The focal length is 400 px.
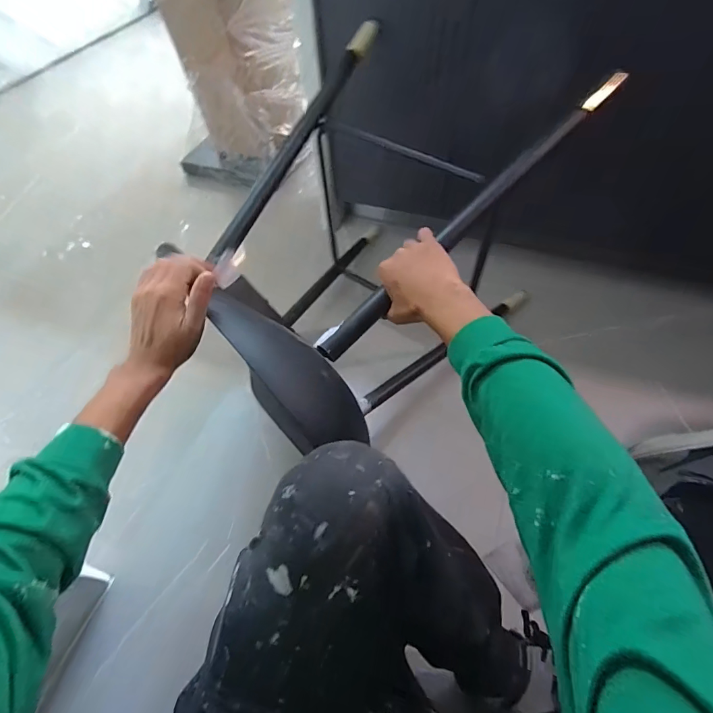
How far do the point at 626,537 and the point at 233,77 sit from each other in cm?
135.2

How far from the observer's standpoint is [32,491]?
0.33 m

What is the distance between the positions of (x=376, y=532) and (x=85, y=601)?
0.60 metres

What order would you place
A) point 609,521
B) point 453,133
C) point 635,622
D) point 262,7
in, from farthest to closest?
1. point 262,7
2. point 453,133
3. point 609,521
4. point 635,622

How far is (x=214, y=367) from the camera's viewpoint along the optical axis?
826mm

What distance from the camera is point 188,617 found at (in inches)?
26.88

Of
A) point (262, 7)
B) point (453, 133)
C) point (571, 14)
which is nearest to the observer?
point (571, 14)

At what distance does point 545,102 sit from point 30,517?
1.04m

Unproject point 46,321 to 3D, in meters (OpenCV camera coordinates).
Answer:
(-0.817, -0.092, 1.031)

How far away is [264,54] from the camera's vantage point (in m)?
1.17

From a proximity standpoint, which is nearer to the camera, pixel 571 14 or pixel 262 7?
pixel 571 14

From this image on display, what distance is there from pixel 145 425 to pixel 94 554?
22.1 cm

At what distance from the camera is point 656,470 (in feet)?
2.24

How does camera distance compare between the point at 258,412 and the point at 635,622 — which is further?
the point at 258,412

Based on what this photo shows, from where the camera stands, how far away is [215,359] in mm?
825

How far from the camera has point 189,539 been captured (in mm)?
735

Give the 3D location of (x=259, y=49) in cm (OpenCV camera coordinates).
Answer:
(-28.7, -90.2, 114.5)

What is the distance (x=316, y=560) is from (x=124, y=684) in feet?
1.83

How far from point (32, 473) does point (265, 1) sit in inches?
50.56

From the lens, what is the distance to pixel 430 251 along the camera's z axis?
47.2 cm

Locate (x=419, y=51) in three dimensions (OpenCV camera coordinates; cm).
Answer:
(12.7, -62.1, 79.9)

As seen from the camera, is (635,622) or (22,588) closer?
(635,622)

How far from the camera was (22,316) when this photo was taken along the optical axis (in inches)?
39.79
